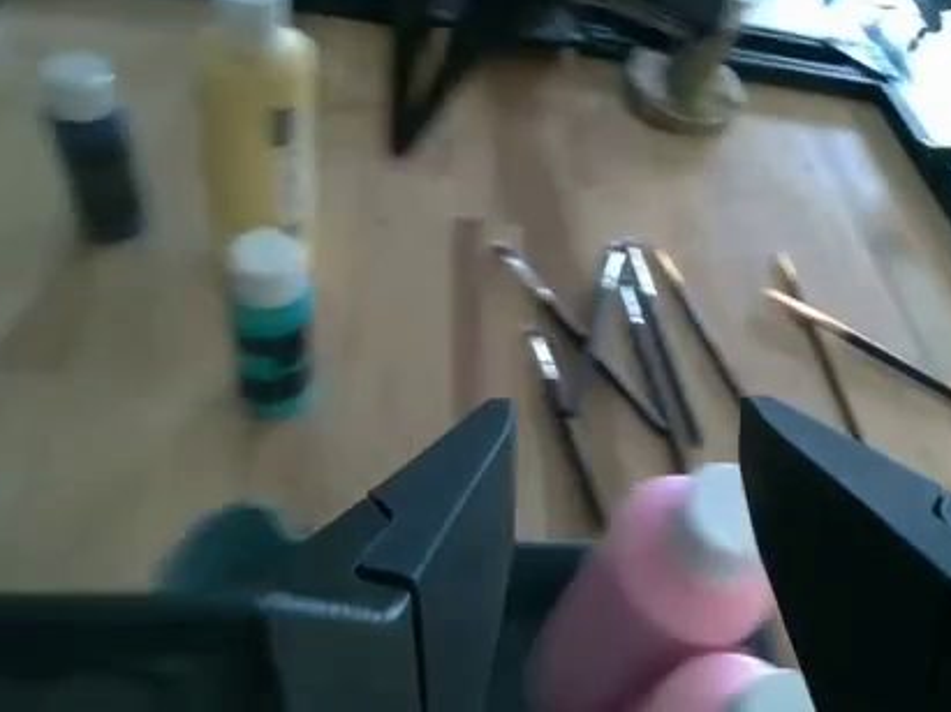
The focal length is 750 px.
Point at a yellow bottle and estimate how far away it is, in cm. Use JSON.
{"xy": [260, 54], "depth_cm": 31.1}
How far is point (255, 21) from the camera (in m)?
0.301
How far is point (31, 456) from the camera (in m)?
0.319
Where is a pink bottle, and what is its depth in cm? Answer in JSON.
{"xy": [665, 599], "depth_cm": 19.7}
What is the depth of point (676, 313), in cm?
47.0
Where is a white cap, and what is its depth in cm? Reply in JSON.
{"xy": [75, 72], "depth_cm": 33.7}
